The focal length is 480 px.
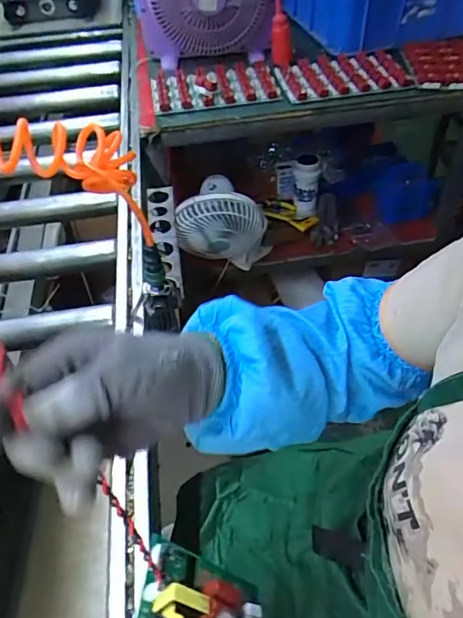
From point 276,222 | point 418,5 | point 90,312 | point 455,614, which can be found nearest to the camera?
point 455,614

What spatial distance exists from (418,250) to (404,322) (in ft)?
3.38

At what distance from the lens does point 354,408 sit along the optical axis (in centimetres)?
41.9

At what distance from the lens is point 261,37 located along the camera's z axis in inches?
43.81

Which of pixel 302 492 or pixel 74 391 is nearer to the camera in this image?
pixel 74 391

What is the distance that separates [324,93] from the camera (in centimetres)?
96.3

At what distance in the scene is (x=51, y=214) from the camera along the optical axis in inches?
35.04

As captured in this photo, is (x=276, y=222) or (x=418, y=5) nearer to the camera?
(x=418, y=5)

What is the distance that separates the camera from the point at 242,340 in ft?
1.07

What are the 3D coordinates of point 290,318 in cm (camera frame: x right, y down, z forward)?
(4.7, 0.7, 37.7)

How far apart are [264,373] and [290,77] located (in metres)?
0.88

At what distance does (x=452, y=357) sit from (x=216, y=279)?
38.87 inches

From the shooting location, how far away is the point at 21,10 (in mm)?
1402

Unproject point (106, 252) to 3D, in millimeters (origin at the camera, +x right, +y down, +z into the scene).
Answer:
(-206, -92, 789)

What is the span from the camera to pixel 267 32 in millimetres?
1115

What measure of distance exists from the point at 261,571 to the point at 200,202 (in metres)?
0.71

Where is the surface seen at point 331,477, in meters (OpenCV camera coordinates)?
(0.118, 0.196, 0.563)

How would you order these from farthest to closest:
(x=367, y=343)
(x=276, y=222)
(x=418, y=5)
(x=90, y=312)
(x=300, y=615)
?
(x=276, y=222) > (x=418, y=5) > (x=90, y=312) > (x=300, y=615) > (x=367, y=343)

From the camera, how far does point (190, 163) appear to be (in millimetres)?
1350

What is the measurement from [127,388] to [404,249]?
1170 millimetres

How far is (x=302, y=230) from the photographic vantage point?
124.5 cm

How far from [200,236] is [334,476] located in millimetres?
638
